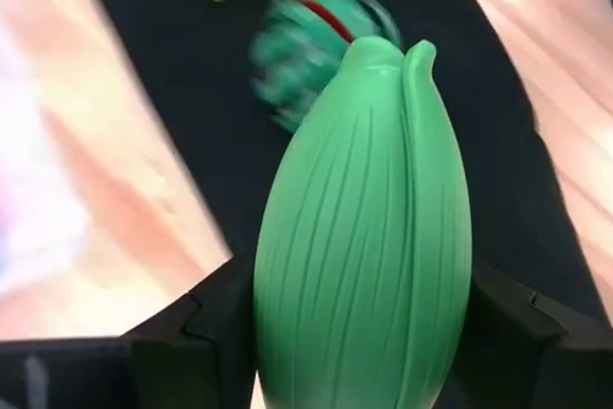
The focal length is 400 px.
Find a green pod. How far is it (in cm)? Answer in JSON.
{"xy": [364, 268], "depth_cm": 7.2}
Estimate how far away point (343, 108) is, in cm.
8.0
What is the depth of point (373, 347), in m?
0.073
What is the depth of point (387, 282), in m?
0.072
